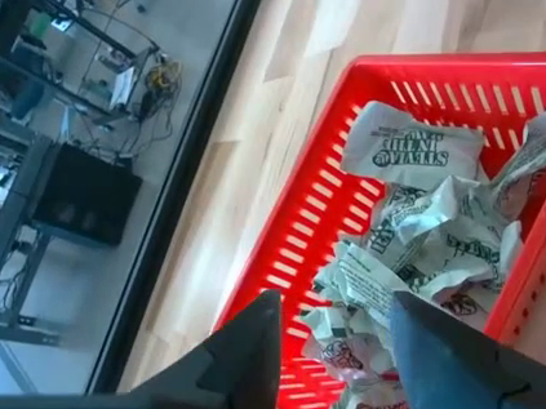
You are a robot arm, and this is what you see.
**Tell me the width of the crinkled packet at (405, 152) in the real world.**
roughly 2.8 cm

**Depth estimate for the red basket, please.**
roughly 16.0 cm

**Could you estimate how far the crinkled packet at (405, 152) is from the camera?**
roughly 18.6 cm

**What is the longest dimension of the crinkled packet at (405, 152)?**
roughly 5.7 cm

